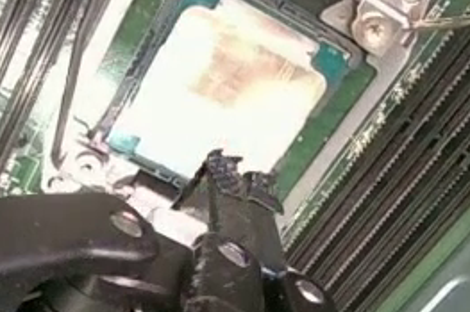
Question: In this picture, how far from the camera is the cpu?
Answer: Roughly 18.1 cm from the viewpoint.

Question: check: width of the cpu < 7.9 cm? Write 1 for yes and 0 for no.
Answer: 1

